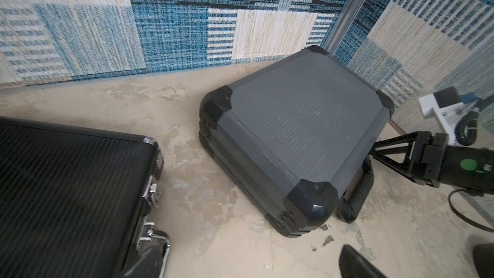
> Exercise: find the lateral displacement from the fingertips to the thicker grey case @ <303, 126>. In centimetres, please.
Roughly 7.5 cm right.
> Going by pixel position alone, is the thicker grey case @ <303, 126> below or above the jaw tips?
The thicker grey case @ <303, 126> appears above the jaw tips in the picture.
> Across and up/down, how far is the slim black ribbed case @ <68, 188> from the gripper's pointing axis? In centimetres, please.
Move 17.7 cm left and 2.5 cm down.
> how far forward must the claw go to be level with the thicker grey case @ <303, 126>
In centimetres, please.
It's 18.4 cm.
